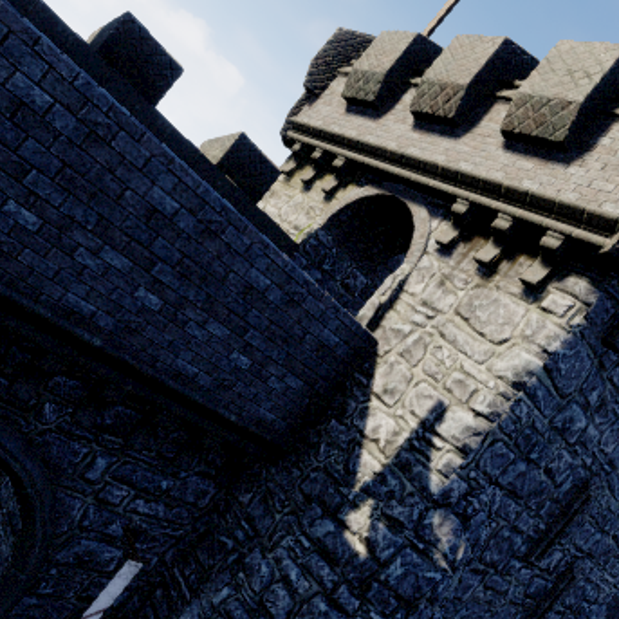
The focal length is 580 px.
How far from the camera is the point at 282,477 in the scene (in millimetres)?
10220

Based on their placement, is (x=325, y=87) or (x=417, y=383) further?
(x=325, y=87)

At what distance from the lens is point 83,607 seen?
32.9 ft

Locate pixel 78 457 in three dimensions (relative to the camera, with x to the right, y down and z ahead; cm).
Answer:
(-356, 228, 878)

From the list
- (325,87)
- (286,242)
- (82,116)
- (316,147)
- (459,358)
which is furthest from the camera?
(325,87)

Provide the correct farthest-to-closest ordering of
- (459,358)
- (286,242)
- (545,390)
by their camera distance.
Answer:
(286,242) > (459,358) > (545,390)

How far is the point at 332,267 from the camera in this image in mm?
13874

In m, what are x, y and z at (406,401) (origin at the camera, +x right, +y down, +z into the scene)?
(1.60, 1.52, 9.47)

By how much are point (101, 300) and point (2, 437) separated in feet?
7.97

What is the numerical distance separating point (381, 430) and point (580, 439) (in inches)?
137

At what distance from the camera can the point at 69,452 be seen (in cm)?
866

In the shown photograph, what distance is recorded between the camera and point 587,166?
9.13m

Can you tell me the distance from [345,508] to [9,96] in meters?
7.10

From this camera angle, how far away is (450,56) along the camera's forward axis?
11882 millimetres

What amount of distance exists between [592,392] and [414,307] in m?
3.21

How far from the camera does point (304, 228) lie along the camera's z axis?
13344 millimetres

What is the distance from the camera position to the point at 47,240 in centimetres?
684

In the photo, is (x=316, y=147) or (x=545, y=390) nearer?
(x=545, y=390)

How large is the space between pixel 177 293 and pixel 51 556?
504 cm

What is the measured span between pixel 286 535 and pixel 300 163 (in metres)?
9.47

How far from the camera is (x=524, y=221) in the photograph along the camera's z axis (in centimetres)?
947

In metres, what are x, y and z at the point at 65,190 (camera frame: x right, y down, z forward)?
(-2.84, -1.38, 6.73)

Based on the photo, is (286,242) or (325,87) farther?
(325,87)
